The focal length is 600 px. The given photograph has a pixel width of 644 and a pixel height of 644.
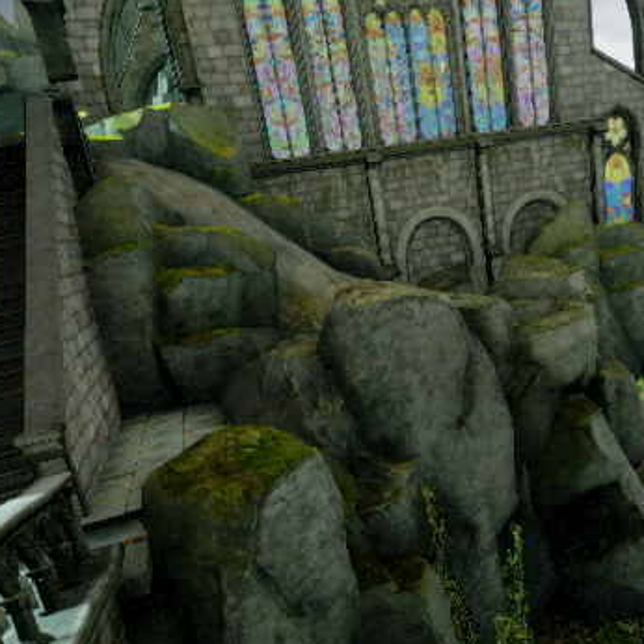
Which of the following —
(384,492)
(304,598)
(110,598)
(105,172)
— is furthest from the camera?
(105,172)

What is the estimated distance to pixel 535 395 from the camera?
11.9m

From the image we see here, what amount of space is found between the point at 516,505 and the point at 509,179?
18.4 meters

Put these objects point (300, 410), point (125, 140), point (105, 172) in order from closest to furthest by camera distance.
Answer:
point (300, 410) < point (105, 172) < point (125, 140)

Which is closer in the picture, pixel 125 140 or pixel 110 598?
pixel 110 598

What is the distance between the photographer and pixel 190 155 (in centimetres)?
2057

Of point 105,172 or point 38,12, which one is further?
point 38,12

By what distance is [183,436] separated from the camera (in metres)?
11.7

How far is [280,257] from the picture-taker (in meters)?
17.1

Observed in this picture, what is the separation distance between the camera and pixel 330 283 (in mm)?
17424

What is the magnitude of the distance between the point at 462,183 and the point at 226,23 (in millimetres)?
10775

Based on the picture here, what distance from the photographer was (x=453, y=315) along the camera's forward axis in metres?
10.7

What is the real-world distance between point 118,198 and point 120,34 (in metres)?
31.1

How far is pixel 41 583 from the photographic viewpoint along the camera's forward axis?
18.3ft

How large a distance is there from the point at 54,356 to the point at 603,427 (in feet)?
35.3

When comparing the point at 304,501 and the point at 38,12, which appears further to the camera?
the point at 38,12

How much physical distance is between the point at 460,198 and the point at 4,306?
1922 centimetres

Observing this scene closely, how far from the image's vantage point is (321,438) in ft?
33.6

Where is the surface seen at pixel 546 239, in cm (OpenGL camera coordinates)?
(977, 348, -2546)

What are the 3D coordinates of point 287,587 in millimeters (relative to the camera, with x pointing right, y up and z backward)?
(-435, -3451, -7421)

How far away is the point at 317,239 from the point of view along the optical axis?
76.3 ft

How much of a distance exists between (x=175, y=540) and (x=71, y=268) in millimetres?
7102

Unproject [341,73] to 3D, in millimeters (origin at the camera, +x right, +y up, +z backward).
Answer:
(2055, 20678, -54109)
